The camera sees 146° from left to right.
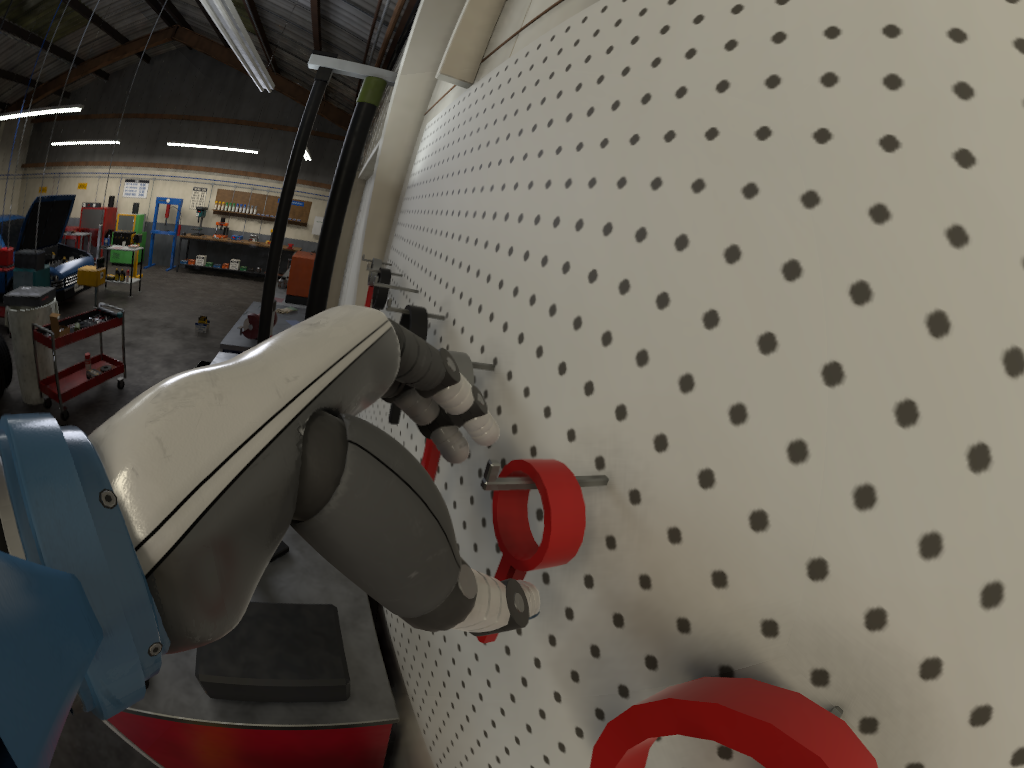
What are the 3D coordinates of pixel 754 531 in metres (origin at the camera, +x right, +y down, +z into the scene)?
(0.115, 0.070, 0.158)

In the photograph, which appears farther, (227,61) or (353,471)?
(227,61)

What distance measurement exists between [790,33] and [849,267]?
6.16 inches

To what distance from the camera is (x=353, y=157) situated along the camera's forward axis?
1331 mm

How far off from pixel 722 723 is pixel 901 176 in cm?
23.0

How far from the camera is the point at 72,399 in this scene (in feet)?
7.107

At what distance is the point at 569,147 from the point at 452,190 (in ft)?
1.217

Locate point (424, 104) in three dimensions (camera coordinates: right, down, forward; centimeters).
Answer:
(-32.0, -102.4, 120.3)

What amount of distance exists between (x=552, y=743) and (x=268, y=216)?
35.101ft

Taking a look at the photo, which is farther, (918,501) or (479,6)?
(479,6)

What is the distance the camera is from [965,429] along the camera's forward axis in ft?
0.255

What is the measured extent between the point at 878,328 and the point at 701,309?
0.100m

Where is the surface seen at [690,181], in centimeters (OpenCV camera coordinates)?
(11.0, -12.5, 21.0)

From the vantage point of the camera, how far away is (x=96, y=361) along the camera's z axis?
2.527 m

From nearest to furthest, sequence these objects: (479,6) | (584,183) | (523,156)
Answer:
(584,183)
(523,156)
(479,6)

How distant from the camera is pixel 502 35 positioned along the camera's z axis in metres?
0.628

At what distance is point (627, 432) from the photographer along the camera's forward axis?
0.800ft

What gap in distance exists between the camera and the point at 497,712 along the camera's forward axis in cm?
33.3

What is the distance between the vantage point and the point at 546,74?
388mm

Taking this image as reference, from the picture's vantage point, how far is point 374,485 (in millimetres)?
97

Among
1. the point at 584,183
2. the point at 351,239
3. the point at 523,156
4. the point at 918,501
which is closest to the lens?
the point at 918,501

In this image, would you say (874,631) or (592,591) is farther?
(592,591)

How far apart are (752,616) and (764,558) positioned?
31 millimetres
